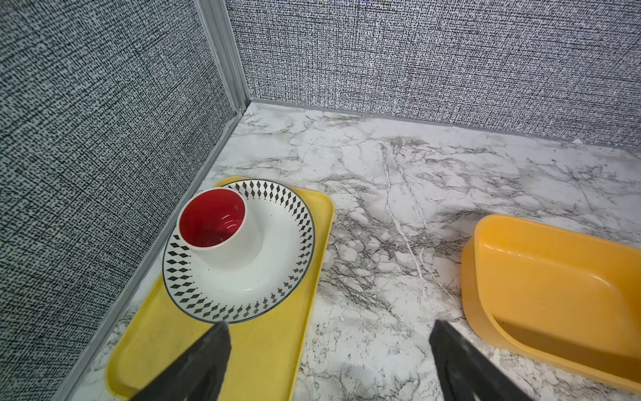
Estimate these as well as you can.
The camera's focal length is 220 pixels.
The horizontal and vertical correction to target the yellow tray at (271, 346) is 6.8 cm left and 17.9 cm down.
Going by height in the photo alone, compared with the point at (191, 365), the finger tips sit higher.
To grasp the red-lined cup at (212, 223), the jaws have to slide left.
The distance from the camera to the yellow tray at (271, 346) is 27.2 cm.
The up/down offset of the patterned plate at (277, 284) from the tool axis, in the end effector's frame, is 13.6 cm down.
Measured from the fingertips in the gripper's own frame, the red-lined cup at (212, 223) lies 15.6 cm left, 7.2 cm down and 20.0 cm forward.
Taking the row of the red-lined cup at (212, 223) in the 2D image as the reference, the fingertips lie below it.
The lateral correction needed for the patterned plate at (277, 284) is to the left.
